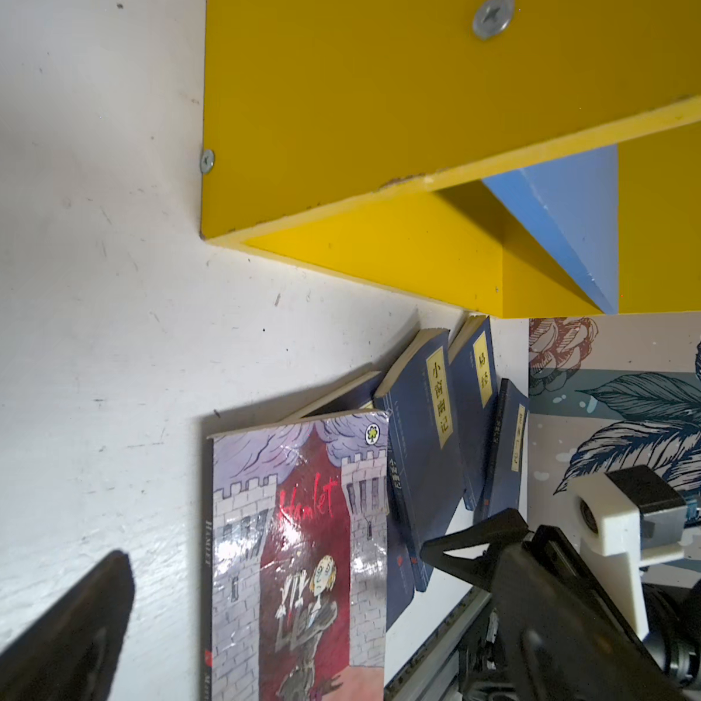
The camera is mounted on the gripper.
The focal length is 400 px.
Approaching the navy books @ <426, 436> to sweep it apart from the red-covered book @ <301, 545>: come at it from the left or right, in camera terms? left
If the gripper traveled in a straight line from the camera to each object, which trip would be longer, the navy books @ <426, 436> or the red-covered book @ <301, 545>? the navy books
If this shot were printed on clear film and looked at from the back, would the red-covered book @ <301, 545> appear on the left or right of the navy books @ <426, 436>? right
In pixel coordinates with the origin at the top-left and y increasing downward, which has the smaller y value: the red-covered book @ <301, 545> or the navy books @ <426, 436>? the navy books
